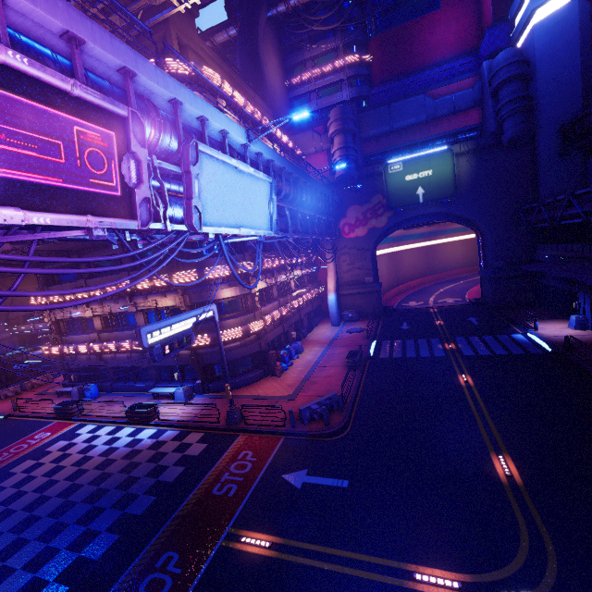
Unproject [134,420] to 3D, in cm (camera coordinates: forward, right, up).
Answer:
(1992, -1086, -837)

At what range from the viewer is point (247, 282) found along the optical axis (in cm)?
2383

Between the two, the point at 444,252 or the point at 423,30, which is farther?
the point at 444,252

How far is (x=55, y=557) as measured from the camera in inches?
423

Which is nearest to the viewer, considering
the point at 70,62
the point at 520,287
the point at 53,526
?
the point at 70,62

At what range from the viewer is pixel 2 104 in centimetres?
539

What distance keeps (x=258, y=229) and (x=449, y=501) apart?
13.8 m

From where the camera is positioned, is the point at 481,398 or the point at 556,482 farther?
the point at 481,398

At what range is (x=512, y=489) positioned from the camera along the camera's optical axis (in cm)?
1052

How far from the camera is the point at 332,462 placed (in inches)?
526

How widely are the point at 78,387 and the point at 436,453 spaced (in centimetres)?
2830

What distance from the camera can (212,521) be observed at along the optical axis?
442 inches

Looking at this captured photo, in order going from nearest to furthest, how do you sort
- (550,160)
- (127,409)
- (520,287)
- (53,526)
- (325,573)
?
(325,573) < (53,526) < (127,409) < (550,160) < (520,287)

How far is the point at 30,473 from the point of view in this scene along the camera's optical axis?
16.2 m

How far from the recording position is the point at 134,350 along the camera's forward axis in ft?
76.7

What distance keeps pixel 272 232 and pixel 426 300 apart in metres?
35.7

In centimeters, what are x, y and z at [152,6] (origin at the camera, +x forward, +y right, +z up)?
(2083, -1012, 2034)

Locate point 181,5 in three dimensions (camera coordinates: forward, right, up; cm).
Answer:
(1625, -627, 1597)

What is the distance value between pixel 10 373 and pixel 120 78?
43052mm

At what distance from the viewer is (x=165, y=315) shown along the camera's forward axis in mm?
23719

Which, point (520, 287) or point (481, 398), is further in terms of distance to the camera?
point (520, 287)

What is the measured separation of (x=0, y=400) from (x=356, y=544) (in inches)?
1431

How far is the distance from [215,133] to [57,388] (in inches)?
1227
